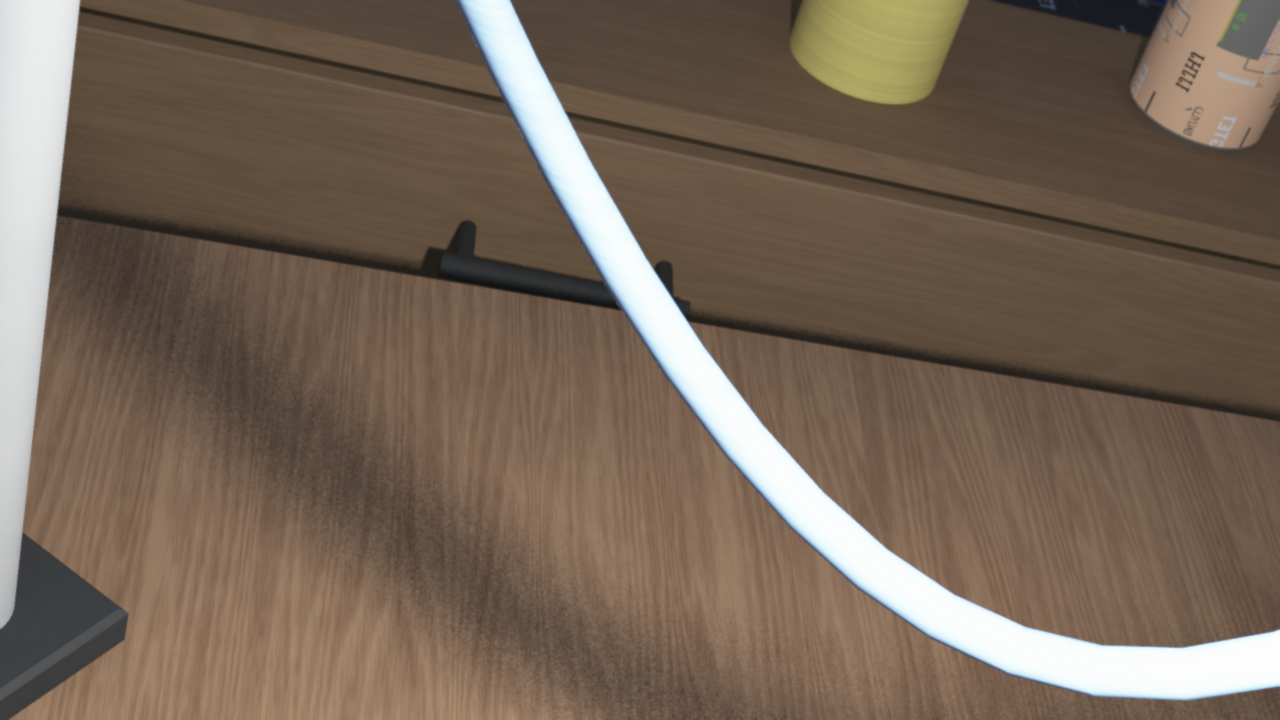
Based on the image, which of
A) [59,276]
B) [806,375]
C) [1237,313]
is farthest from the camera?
[1237,313]

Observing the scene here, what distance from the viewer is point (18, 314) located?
0.517 metres

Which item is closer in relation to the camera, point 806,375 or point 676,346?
point 676,346

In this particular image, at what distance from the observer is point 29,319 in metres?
0.521

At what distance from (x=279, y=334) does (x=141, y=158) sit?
20.3 cm

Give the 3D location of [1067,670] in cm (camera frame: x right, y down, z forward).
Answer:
(7.6, 5.5, 38.2)

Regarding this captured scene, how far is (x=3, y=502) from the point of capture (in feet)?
1.826

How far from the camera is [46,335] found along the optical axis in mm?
709

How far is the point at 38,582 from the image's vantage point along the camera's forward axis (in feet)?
1.989

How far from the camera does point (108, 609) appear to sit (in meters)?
0.605

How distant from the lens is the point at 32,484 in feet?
2.151

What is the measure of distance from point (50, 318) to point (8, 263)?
217 mm

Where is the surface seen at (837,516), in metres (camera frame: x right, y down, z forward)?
(0.037, 0.029, 0.402)

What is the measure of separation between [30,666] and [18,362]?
0.329 feet

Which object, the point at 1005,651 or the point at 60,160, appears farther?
the point at 60,160

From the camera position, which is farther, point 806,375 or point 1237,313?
point 1237,313

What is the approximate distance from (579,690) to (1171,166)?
0.462 m

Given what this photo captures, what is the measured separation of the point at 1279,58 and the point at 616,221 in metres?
0.645

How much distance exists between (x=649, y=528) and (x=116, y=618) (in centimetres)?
18.6

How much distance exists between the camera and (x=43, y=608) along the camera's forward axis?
0.600 metres

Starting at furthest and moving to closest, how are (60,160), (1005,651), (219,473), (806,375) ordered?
1. (806,375)
2. (219,473)
3. (60,160)
4. (1005,651)

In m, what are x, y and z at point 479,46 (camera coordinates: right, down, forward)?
(-0.030, -0.058, 0.399)

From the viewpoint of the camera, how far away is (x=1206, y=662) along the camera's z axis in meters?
0.366
